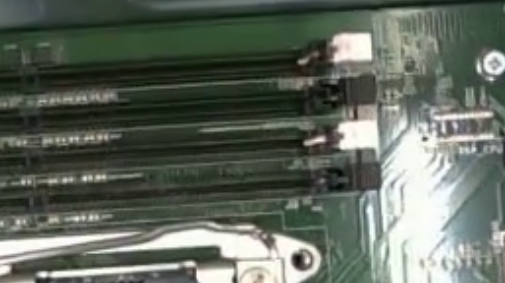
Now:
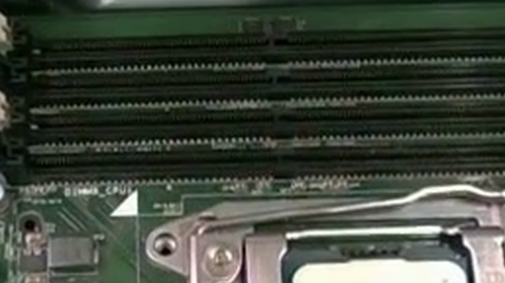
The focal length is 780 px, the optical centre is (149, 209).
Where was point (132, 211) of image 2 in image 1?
out of view
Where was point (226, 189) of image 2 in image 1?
out of view
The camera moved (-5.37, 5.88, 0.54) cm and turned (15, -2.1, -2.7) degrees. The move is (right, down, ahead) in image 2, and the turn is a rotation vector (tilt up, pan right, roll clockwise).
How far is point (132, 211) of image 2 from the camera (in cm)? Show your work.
Same point in image 1: out of view, so can't triangulate
Depth by eye: about 18.6 cm
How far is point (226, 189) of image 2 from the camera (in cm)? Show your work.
Same point in image 1: out of view, so can't triangulate
Depth by eye: about 18.6 cm
